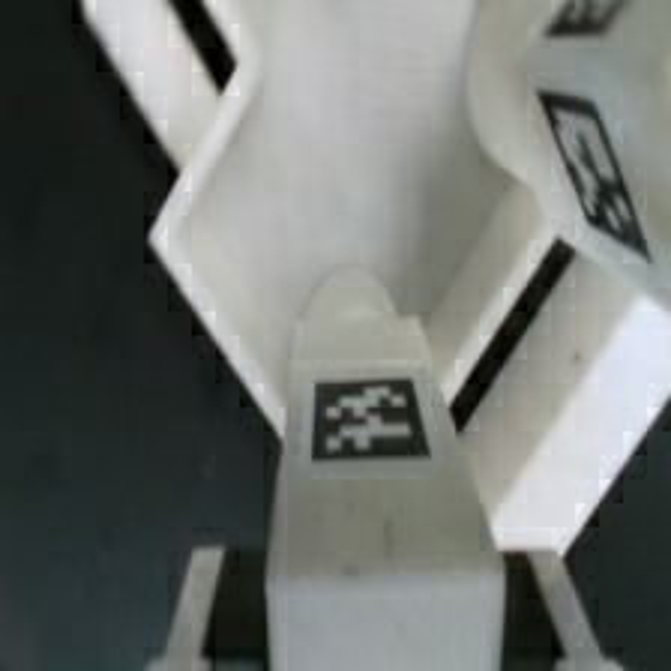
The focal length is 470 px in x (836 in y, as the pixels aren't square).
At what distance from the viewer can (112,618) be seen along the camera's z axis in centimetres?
16.0

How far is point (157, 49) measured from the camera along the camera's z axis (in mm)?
114

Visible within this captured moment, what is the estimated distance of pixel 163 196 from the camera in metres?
0.138

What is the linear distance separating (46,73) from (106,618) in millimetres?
99

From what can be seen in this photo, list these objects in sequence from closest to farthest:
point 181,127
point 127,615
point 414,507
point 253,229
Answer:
point 414,507, point 181,127, point 253,229, point 127,615

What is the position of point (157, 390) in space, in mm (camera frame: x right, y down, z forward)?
(-57, 11, 148)

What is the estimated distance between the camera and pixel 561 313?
14.1cm

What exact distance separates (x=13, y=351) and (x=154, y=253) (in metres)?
0.047

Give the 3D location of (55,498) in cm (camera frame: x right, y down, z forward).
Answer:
(-9.1, 3.0, 15.2)

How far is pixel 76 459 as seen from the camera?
0.150m

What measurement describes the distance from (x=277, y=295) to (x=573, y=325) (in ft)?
0.283

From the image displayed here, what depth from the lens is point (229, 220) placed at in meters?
0.139

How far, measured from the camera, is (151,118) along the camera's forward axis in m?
0.118

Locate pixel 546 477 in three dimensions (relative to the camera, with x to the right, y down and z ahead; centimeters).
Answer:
(5.5, 2.2, 12.7)

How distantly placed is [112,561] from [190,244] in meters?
0.075

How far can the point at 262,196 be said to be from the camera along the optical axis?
0.139 m

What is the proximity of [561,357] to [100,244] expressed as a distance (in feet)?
0.440

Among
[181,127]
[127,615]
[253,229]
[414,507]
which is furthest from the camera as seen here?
[127,615]

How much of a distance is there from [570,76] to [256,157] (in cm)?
8.6

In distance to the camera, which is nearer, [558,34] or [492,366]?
[558,34]

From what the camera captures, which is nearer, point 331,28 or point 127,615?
point 331,28

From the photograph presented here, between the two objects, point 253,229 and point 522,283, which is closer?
point 522,283

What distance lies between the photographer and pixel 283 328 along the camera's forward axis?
14.6 cm
